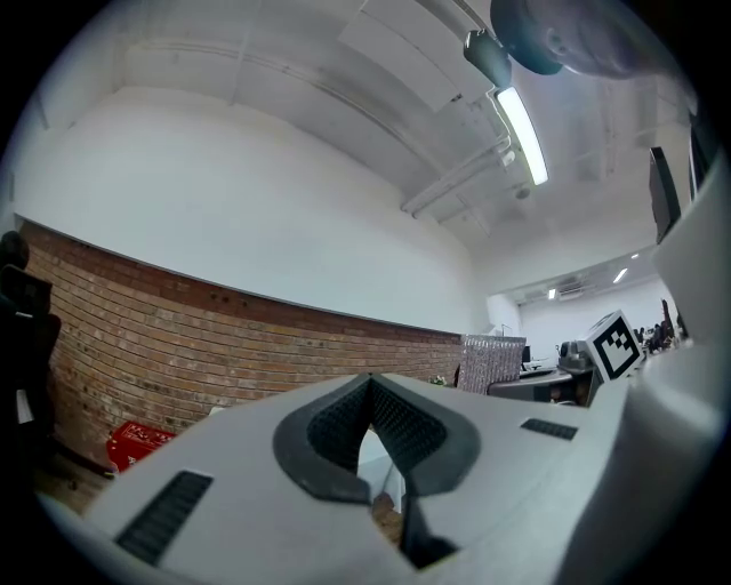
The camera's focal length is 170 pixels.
> What's the camera's distance to the spot at 339,150? Use a full sentence.
In this image, the depth of the spot at 339,150 is roughly 1.5 m.
> So how far is the spot at 327,142 from the spot at 362,317? Use a full sentence.
The estimated distance from the spot at 362,317 to the spot at 327,142 is 1.8 m.
> Tell me how far into the scene the spot at 362,317 sits, measured from the camera. Use a full sentence.
In this image, the depth of the spot at 362,317 is roughly 1.2 m.
